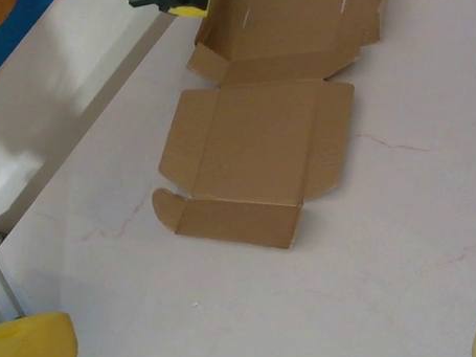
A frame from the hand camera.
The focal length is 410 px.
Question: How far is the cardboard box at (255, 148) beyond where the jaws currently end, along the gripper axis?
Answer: Around 0.377 m to go.

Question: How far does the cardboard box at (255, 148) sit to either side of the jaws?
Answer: My estimate is 0.020 m to the left.

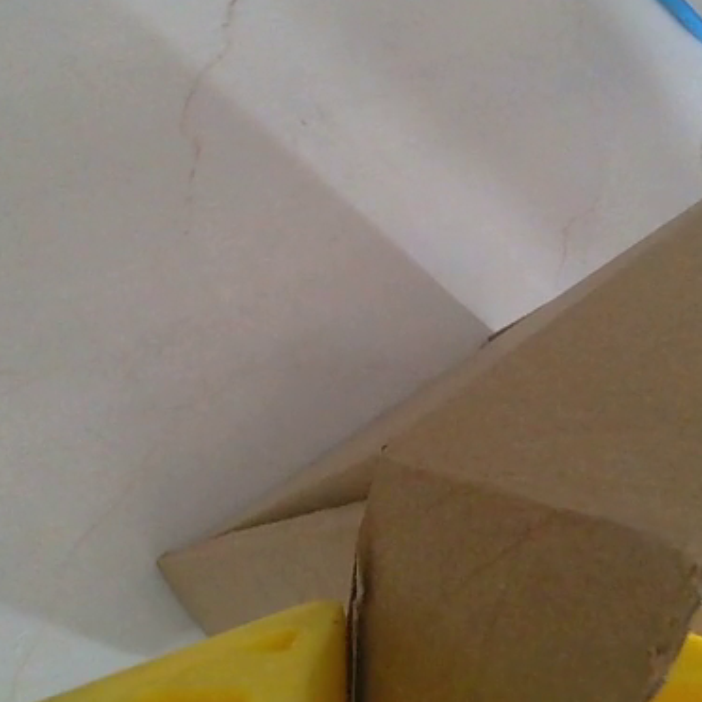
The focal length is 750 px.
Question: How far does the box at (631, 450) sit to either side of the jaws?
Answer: My estimate is 0.017 m to the right.

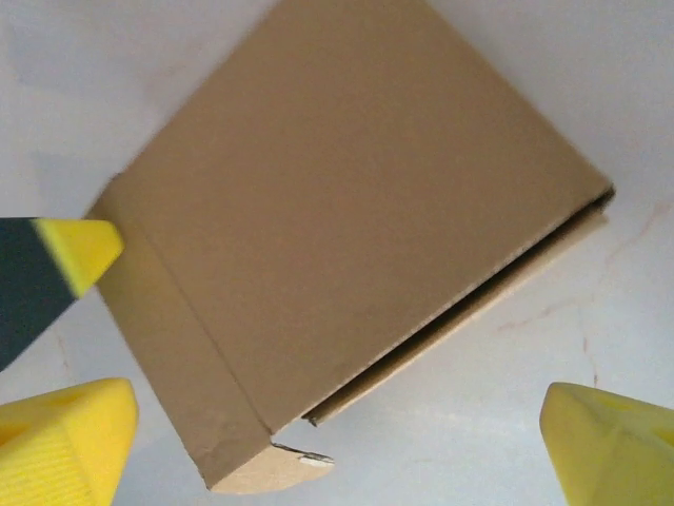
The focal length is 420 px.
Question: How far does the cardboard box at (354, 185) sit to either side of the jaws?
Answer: My estimate is 0.005 m to the right.

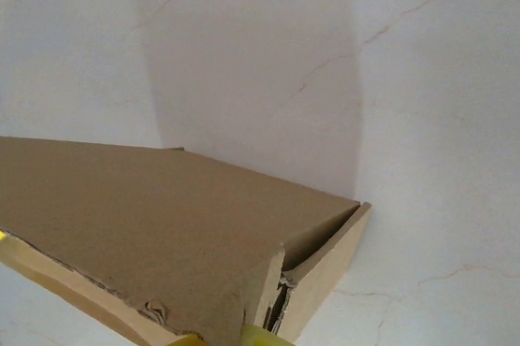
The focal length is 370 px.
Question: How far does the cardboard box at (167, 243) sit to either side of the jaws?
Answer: My estimate is 0.019 m to the left.

